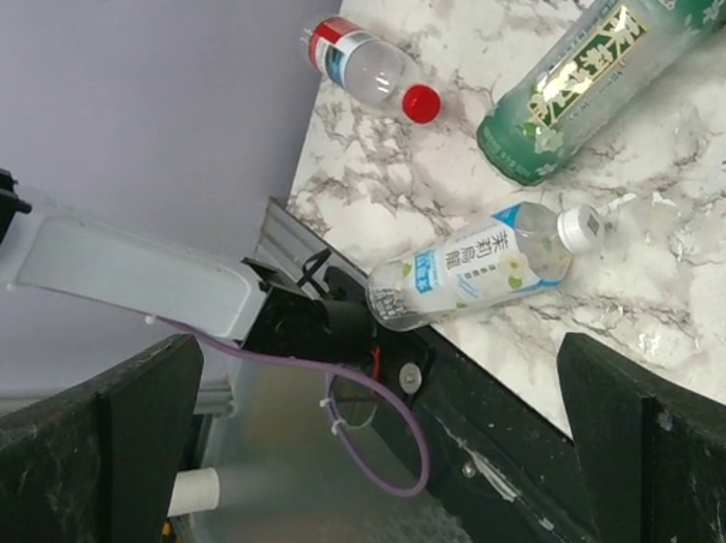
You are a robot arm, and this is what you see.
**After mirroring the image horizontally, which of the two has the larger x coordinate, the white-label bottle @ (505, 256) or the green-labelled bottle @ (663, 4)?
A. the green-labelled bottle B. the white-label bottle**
B

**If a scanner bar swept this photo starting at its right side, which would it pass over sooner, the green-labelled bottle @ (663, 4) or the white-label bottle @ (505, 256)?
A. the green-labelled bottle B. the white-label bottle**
A

